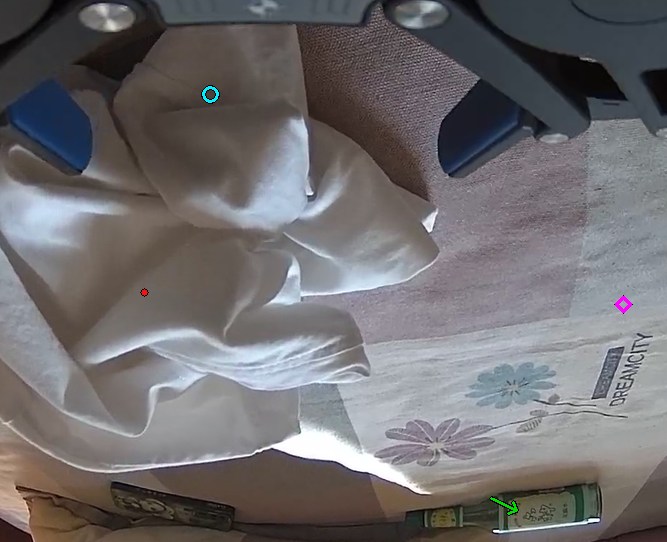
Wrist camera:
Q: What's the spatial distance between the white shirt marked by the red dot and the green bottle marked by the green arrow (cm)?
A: 54
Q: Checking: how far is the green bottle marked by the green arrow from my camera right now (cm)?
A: 56
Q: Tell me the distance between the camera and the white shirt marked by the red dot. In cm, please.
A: 19
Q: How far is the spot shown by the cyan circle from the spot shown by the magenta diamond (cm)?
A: 30
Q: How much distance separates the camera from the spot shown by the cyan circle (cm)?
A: 19
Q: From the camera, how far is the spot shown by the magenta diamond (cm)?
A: 33
